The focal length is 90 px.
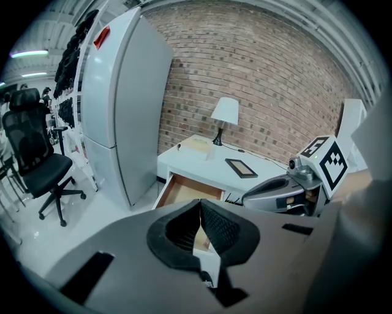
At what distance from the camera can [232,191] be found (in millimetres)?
399

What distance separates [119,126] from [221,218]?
2.169 feet

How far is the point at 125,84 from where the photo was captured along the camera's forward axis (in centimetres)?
36.3

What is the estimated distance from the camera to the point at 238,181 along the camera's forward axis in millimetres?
351

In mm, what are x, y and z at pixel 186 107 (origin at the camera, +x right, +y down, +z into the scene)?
(-100, -463, 830)

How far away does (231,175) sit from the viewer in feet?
1.243

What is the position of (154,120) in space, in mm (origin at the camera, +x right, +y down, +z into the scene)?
(-397, -321, 784)

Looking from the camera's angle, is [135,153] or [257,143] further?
[257,143]

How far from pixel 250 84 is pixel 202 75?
1.451 ft

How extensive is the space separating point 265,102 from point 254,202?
0.918 metres

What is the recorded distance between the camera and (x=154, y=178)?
3.714 ft

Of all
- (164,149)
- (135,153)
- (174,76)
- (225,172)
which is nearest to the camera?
(225,172)

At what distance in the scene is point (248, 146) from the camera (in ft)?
2.751

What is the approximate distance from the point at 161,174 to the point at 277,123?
143.2 cm

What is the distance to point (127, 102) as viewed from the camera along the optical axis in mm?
440

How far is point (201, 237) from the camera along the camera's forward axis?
357 mm

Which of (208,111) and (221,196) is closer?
(221,196)

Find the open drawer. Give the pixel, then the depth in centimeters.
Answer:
[184,190], 53.4 centimeters
